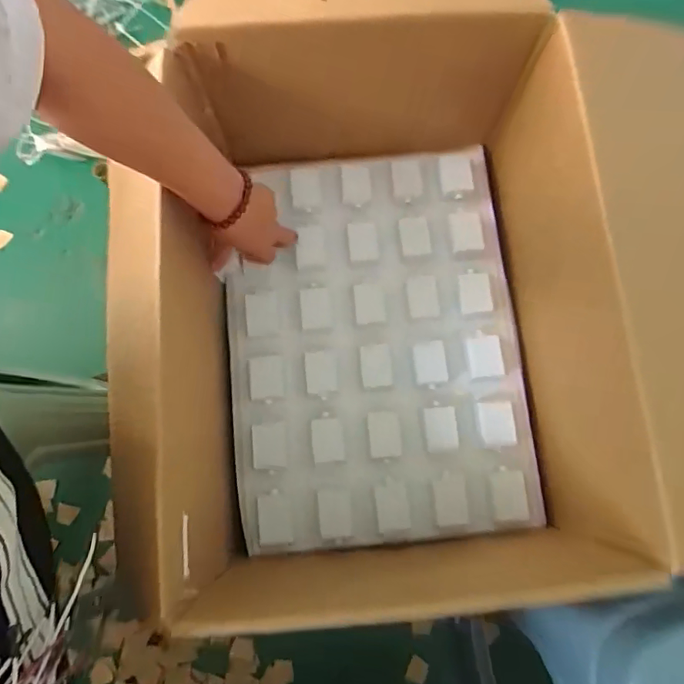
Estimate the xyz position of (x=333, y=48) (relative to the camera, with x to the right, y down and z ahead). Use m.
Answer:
(-0.009, -0.303, 0.507)

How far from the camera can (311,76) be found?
0.549 m

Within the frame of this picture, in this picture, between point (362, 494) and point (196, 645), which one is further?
point (196, 645)

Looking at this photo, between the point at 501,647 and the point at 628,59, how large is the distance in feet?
2.831

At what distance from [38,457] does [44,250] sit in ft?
2.119

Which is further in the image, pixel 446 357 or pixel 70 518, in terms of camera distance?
pixel 70 518

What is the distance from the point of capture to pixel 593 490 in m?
0.476

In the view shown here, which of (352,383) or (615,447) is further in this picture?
(352,383)

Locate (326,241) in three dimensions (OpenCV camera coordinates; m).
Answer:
(-0.019, -0.130, 0.636)

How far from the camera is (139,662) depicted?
0.796 m

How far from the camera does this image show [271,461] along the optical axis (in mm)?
577

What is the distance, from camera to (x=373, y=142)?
664mm

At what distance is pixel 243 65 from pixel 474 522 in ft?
1.879

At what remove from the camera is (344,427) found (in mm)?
590

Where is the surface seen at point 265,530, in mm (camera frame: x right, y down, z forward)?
(-89, 219, 570)

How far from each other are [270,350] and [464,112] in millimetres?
377

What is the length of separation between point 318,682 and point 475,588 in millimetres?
619

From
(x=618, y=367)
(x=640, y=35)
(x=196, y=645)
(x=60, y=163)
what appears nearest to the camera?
(x=618, y=367)

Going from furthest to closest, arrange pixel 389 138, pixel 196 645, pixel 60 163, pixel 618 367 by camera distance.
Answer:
1. pixel 60 163
2. pixel 196 645
3. pixel 389 138
4. pixel 618 367

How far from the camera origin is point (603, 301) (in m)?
0.457

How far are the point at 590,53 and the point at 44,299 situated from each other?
1.039 m

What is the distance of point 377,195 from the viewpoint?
2.134ft

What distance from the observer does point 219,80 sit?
540 millimetres
